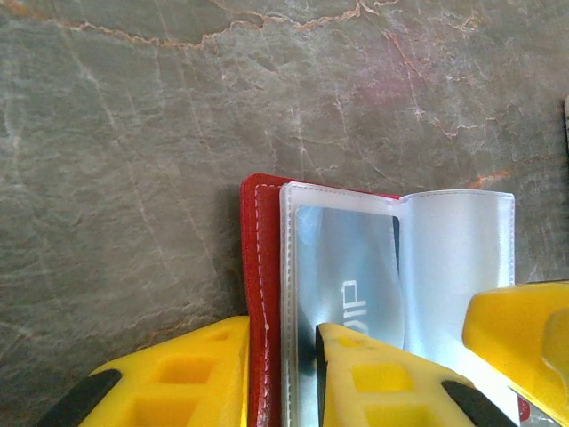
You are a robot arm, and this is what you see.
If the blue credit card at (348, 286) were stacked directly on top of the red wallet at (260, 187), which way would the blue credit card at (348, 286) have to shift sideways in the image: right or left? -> Left
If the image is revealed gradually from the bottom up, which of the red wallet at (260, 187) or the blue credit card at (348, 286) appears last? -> The red wallet
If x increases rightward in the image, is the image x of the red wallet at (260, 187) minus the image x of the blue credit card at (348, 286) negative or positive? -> Negative
